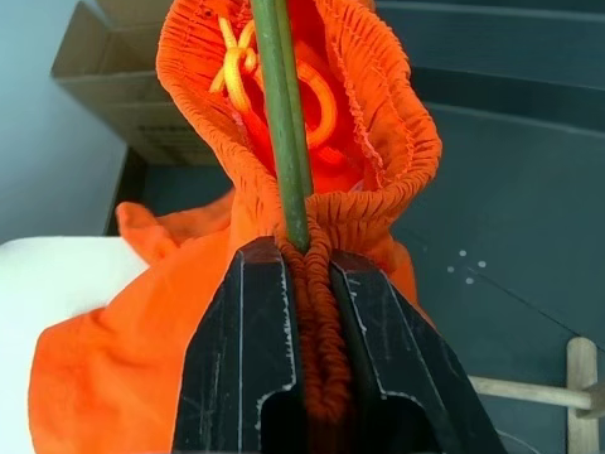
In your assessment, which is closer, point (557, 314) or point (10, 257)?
point (10, 257)

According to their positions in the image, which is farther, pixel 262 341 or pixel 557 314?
pixel 557 314

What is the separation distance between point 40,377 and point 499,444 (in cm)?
30.1

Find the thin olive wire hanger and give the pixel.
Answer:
(279,90)

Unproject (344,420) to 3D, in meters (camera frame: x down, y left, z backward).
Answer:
(0.025, -0.005, -0.065)

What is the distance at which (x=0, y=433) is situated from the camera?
30.7 cm

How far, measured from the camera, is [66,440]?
0.270 meters

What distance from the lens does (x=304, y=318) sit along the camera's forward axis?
0.245ft

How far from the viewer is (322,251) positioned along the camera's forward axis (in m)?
0.088

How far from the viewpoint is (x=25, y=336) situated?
1.102 feet

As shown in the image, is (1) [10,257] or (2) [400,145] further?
(1) [10,257]

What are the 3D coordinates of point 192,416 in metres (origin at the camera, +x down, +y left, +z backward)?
(0.023, 0.013, -0.060)

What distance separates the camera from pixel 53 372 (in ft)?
0.953

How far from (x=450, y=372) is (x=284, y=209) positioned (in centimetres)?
4.1

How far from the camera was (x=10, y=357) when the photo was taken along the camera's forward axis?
33.1 centimetres

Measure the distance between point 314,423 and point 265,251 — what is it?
31 millimetres

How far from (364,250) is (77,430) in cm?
24.3

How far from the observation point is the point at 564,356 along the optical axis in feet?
3.018
